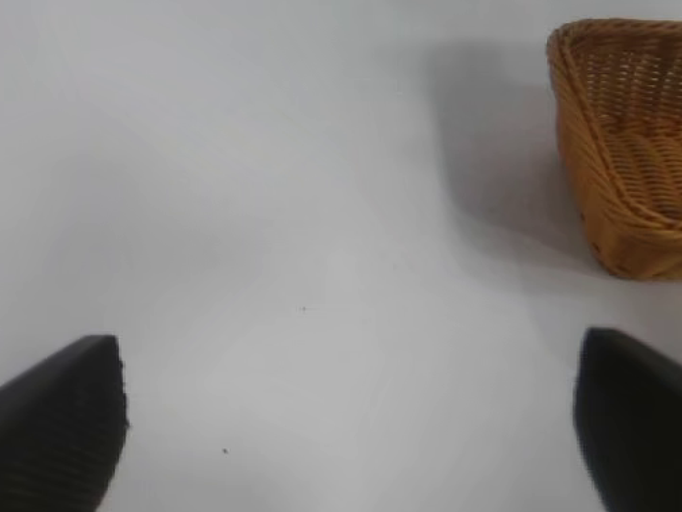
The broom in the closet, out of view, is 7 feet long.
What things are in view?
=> A brown basket on a white surface and two dark gripper fingers are in view.
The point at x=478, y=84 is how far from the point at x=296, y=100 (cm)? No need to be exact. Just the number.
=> 15
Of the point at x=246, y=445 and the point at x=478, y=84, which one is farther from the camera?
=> point at x=478, y=84
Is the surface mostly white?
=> Yes, the surface is mostly white.
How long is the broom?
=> The broom is 7 feet long.
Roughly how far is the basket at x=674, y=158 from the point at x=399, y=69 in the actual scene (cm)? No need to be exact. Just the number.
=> 22
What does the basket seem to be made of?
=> It seems to be made of woven wicker or a similar material.
